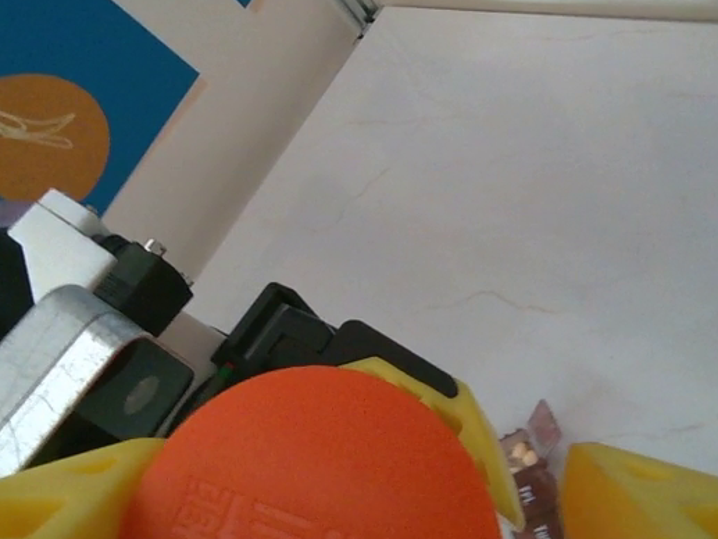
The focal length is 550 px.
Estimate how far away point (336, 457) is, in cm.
7.1
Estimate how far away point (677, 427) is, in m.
0.35
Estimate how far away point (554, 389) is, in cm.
40.6
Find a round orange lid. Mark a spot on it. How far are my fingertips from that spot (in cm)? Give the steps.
Where the fingertips would meet: pixel (368, 466), depth ≈ 9.4 cm
Round orange lid: pixel (313, 486), depth ≈ 7.0 cm
Forward = object depth − fingertip depth = 7.0 − 9.4 = -2.4 cm
Right of the fingertips ≈ -0.7 cm
Down from the fingertips ≈ -0.6 cm
Distance = √(forward² + right² + down²) = √((-2.4)² + (-0.7)² + (-0.6)²) = 2.6 cm
